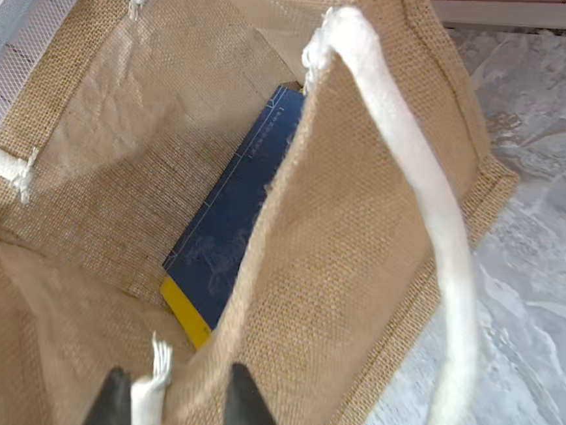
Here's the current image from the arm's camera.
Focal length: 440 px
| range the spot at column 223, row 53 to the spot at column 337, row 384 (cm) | 21.7 |
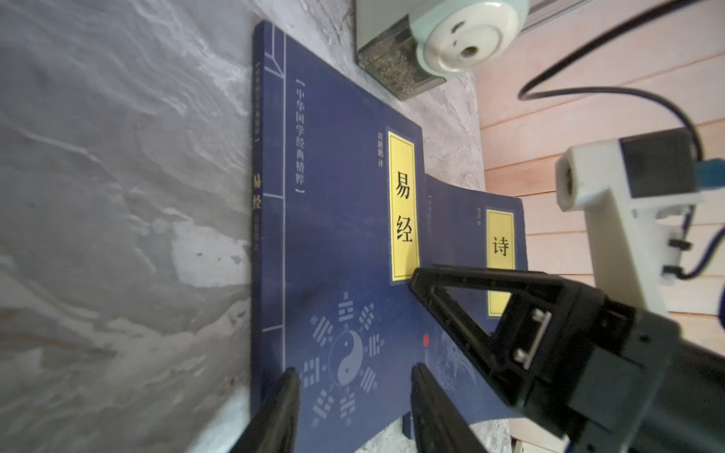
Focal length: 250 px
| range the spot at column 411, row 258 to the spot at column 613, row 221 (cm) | 10.1 |
